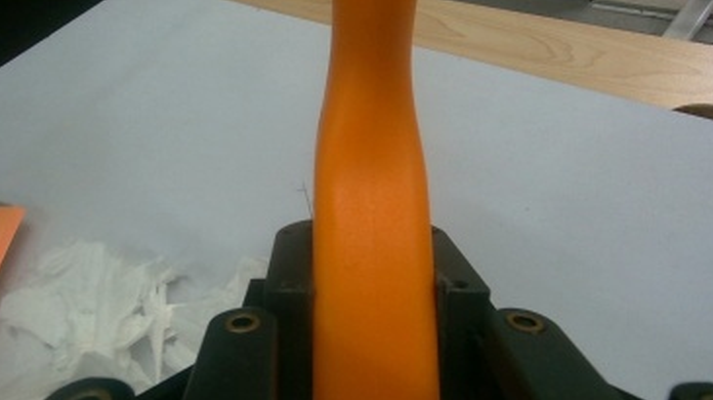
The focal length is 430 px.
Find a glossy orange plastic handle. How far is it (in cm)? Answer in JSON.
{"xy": [376, 344], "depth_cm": 7.5}
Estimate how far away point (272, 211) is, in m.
0.244
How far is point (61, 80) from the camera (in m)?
0.374
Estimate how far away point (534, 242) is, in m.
0.201
